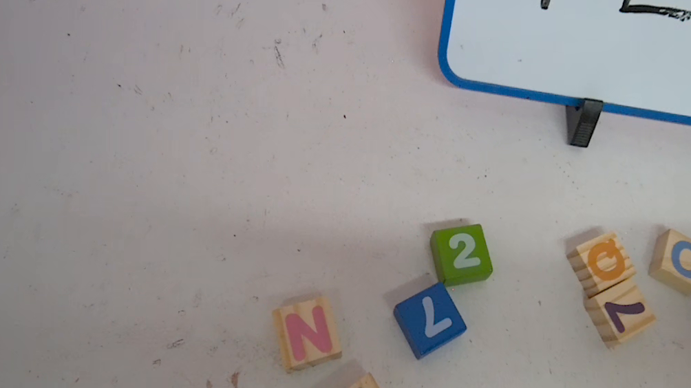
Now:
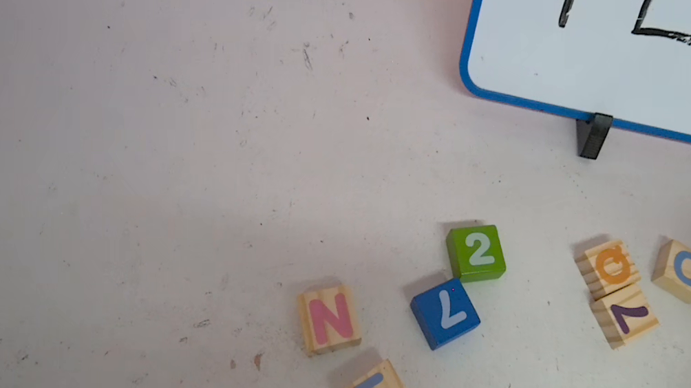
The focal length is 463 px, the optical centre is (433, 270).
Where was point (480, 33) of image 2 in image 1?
[458, 19]
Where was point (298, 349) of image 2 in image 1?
[276, 366]
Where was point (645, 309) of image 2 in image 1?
[642, 306]
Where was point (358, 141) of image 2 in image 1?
[335, 141]
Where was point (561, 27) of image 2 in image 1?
[544, 8]
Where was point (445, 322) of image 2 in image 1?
[429, 330]
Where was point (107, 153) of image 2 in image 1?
[71, 169]
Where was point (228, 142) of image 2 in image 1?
[198, 150]
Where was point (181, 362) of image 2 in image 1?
[155, 386]
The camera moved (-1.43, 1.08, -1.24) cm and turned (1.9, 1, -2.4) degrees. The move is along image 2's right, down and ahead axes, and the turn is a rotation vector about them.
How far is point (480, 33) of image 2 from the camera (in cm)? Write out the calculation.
In image 1: (458, 19)
Lens distortion: small, but non-square pixels can throw off triangulation
Estimated depth ≈ 29.3 cm
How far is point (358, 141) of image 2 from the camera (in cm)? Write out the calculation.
In image 1: (335, 141)
Lens distortion: small, but non-square pixels can throw off triangulation
Estimated depth ≈ 30.4 cm
